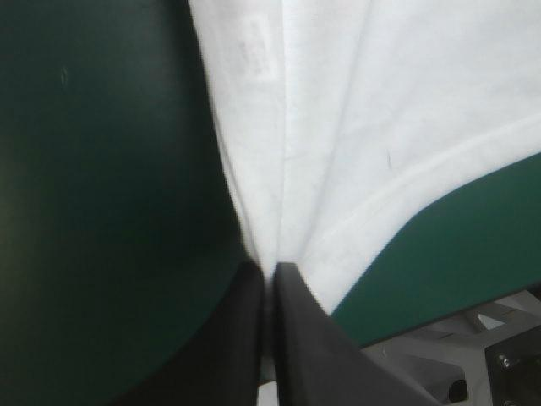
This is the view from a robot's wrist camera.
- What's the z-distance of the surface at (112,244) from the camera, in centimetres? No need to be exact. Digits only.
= 19
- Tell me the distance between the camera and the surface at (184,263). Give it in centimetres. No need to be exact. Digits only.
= 20
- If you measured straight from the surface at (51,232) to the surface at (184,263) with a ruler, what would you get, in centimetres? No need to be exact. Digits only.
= 6
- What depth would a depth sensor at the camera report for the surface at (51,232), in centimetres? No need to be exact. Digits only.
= 18
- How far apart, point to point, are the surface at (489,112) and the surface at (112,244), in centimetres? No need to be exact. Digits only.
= 20
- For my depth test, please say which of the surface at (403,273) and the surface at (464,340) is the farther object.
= surface at (464,340)
